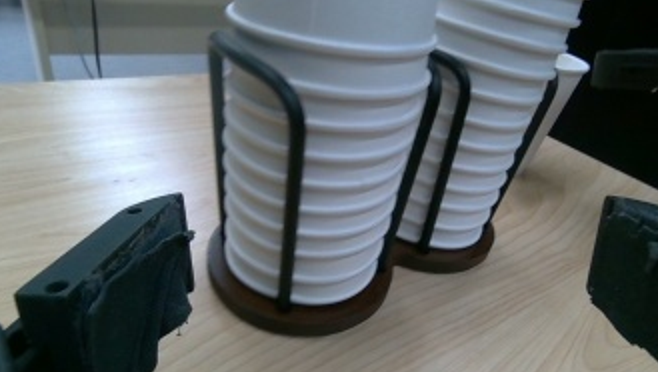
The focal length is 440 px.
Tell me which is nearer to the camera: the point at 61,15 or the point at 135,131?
the point at 135,131

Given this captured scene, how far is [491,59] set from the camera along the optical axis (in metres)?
0.214

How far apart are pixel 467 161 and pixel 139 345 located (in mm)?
205

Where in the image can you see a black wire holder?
(293, 167)

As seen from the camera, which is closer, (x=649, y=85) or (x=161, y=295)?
(x=161, y=295)

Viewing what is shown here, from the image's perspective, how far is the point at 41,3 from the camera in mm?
1323

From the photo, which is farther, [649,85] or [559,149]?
[559,149]

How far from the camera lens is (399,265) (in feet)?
0.894

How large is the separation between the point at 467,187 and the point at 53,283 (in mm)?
225

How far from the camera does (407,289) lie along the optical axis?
0.841 ft

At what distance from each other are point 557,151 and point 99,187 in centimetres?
46.1

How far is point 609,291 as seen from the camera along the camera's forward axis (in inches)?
3.35

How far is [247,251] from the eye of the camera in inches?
8.35

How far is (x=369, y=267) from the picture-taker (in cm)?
22.6

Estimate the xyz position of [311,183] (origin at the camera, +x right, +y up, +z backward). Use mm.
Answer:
(-7, 1, -175)

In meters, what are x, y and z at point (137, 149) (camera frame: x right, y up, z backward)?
(-0.152, 0.029, -0.352)

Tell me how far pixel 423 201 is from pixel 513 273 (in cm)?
8.7

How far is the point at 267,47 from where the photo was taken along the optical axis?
157 mm
